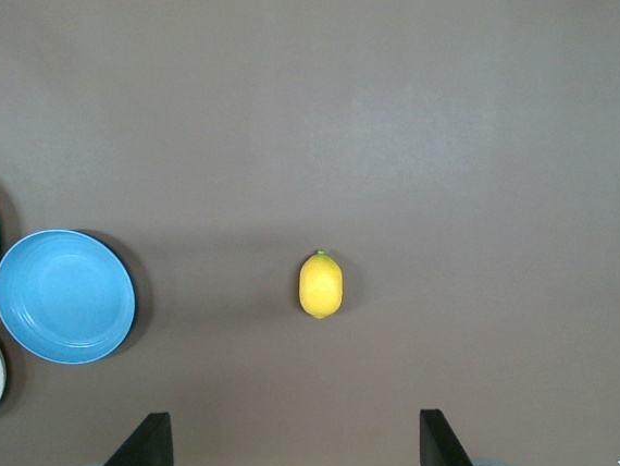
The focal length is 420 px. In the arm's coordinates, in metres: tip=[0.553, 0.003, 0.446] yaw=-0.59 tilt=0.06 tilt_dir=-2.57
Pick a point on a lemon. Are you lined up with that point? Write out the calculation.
Lemon: pixel (320, 272)
Spot straight below the gripper: (321, 252)
Gap right in the image ≈ -0.002 m
Gap up in the image ≈ -0.023 m
Image right, in the arm's axes = (cos(yaw), sin(yaw)) = (cos(-0.59), sin(-0.59)) = (0.831, -0.556)
Image up, in the arm's axes = (-sin(yaw), cos(yaw)) = (0.556, 0.831)
Move = gap right · image right + gap up · image up = -0.002 · (0.831, -0.556) + (-0.023) · (0.556, 0.831) = (-0.014, -0.018) m
Goal = tip + move = (0.553, 0.003) + (-0.014, -0.018) = (0.539, -0.015) m
Length of the move = √((-0.014)² + (-0.018)²) = 0.023 m
Lined up (within 0.02 m)? 0.023 ≥ 0.02, so no
